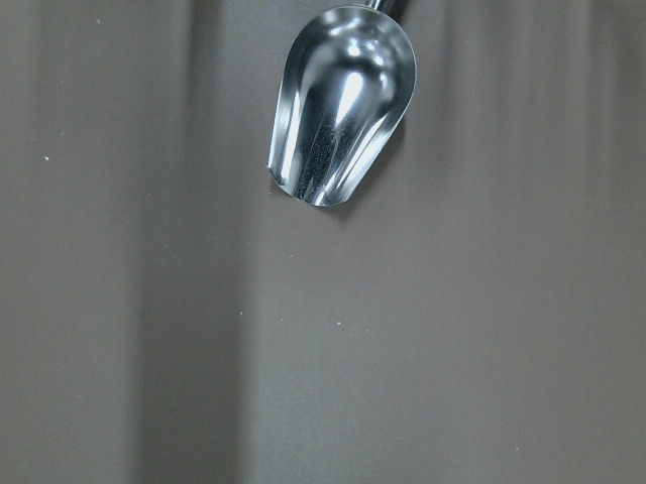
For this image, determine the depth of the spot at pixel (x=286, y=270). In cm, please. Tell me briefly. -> 37.8 cm from the camera.
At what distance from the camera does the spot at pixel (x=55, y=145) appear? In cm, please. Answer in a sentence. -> It's about 37.4 cm away.
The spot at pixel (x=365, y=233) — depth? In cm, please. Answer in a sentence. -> Its depth is about 37.8 cm.
